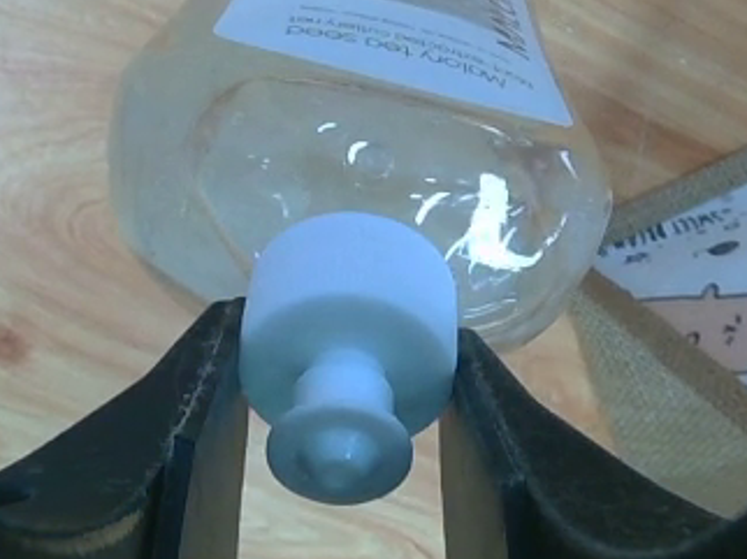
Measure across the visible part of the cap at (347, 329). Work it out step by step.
Real span ≈ 4.2 cm
Opposite edges: (347, 212), (347, 502)
Span in pixels = 502 - 212 = 290 px
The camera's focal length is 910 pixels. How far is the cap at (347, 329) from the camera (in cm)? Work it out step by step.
Distance from the camera = focal length * real span / span in pixels = 910 * 4.2 / 290 = 13.2 cm
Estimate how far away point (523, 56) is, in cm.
17.6
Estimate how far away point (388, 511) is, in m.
0.34
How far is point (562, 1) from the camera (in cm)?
30.4
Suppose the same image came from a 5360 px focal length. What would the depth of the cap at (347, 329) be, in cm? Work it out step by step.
Distance from the camera = focal length * real span / span in pixels = 5360 * 4.2 / 290 = 77.6 cm
